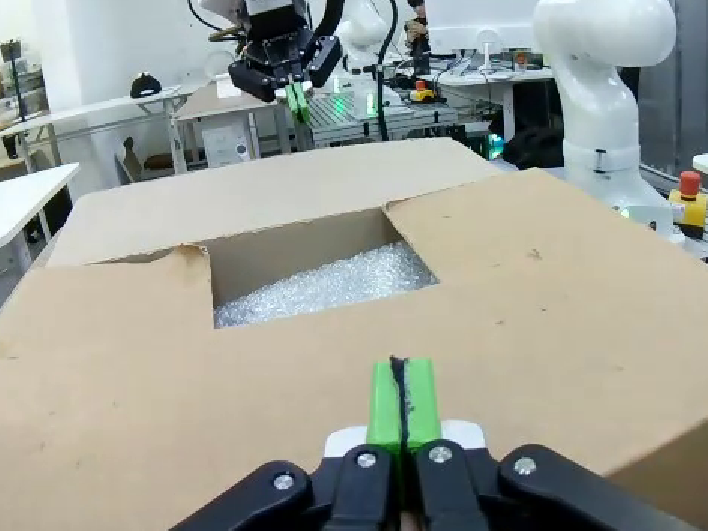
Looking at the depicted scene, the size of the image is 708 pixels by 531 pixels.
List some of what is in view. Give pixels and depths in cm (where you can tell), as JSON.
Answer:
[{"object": "box", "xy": [563, 306], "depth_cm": 21.1}, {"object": "bubble wrap", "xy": [330, 284]}]

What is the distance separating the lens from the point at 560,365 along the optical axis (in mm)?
179

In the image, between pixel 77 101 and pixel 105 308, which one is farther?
pixel 77 101

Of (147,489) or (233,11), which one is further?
(233,11)

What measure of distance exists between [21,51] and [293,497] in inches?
219.92

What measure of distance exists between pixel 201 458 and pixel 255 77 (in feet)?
1.525

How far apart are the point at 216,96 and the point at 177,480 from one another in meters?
2.317

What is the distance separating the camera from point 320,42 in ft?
1.817

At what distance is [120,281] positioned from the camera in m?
0.294

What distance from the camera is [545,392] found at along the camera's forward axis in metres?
0.167

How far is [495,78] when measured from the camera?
6.995ft

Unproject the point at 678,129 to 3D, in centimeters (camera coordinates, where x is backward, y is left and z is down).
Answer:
(-306.7, -215.4, -87.8)

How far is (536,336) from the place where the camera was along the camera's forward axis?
195mm

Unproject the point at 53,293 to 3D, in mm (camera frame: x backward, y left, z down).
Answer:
(-283, 175, 18)

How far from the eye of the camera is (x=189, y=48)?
14.326 feet

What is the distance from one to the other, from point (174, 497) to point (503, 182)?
0.292 metres

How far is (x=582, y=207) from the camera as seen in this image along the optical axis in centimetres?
30.4
